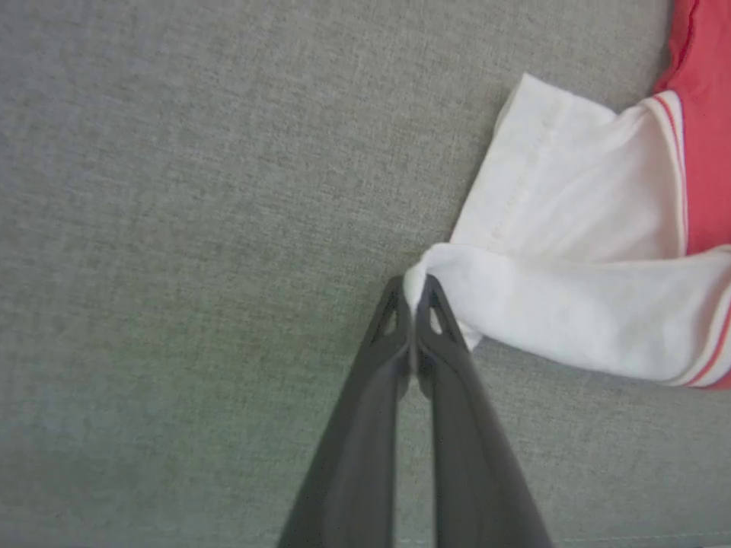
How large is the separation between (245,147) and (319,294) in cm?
4.9

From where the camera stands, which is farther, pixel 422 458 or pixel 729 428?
pixel 729 428

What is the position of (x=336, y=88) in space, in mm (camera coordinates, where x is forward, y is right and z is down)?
(118, -9, -59)

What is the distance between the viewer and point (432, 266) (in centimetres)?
12.2

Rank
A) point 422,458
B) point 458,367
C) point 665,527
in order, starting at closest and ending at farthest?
point 458,367 → point 422,458 → point 665,527

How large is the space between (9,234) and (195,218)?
0.046m

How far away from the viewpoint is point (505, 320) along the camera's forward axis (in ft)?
0.425

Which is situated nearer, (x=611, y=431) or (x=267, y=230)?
(x=267, y=230)

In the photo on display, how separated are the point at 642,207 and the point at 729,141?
6.7 cm

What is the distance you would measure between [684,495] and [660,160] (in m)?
0.155

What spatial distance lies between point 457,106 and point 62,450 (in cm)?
16.0

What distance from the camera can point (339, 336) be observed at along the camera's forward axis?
0.399ft

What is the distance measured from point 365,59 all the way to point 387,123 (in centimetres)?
2.2

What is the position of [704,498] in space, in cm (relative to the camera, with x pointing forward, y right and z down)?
(16.3, 16.3, 10.9)

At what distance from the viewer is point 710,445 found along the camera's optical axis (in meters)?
0.160

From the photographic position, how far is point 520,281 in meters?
0.130

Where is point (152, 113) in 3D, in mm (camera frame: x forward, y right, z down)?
(109, -60, -46)

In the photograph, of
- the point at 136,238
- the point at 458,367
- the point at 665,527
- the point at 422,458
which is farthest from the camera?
the point at 665,527

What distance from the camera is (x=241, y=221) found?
4.49 inches

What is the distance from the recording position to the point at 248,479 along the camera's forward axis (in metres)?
0.121

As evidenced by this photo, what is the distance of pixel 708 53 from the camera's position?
145 millimetres

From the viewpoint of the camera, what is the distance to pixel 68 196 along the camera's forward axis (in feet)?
0.346

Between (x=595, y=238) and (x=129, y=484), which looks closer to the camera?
(x=129, y=484)
